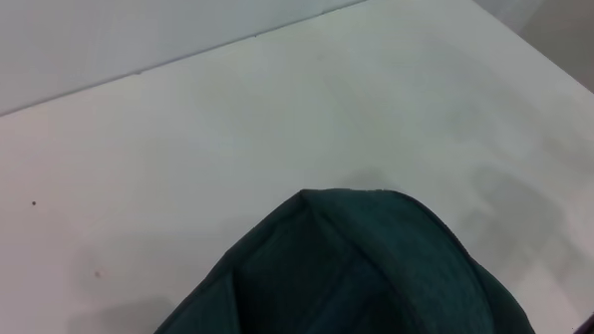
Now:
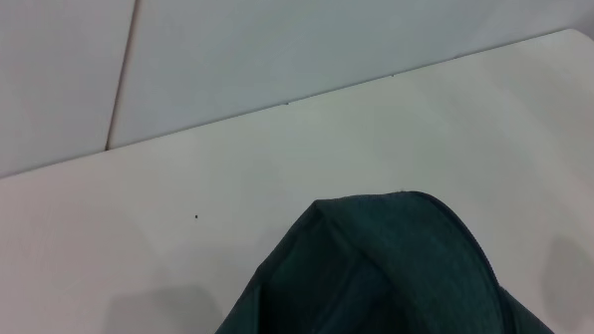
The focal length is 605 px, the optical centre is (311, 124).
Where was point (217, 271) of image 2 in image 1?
[65, 255]
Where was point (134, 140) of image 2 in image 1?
out of view
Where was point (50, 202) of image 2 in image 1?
out of view
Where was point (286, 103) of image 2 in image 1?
[141, 71]
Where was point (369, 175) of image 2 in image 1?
[234, 139]
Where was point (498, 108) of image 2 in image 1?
[367, 60]
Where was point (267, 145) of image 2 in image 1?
[120, 117]
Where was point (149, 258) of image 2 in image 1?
out of view
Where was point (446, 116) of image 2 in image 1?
[315, 72]
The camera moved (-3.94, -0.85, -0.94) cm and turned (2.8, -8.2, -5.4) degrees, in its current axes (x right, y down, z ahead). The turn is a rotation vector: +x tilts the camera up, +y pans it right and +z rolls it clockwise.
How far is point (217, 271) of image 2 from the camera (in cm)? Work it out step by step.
Same point in image 1: (65, 255)
Lens distortion: small
Corrected for the turn = (65, 255) rotated by (-2.8, 8.2, 5.4) degrees = (147, 260)
Disparity in x = 147 - 217 = -70 px
Pixels from centre = 147 - 311 = -164 px
Depth = (focal length * move right - pixels from centre * move ahead) / disparity = (605 * (-3.94) - (-164) * (-0.94)) / (-70) = (-2383.7 - 154.16) / (-70) = -2537.86 / (-70) = 36.3 cm
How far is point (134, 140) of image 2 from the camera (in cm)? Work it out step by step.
Same point in image 1: out of view, so can't triangulate
Estimated depth: about 41.0 cm
